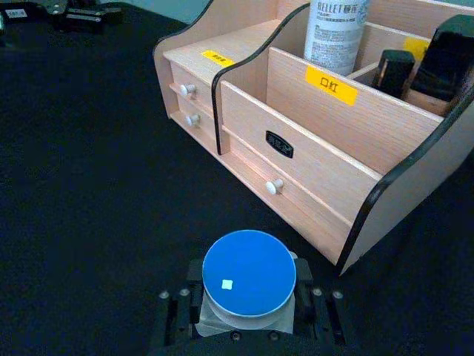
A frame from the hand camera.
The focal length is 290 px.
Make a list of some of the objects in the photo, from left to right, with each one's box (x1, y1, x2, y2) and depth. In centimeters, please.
1. wooden desktop organizer: [154, 0, 474, 274], 17.9 cm
2. white spray can: [304, 0, 370, 76], 22.2 cm

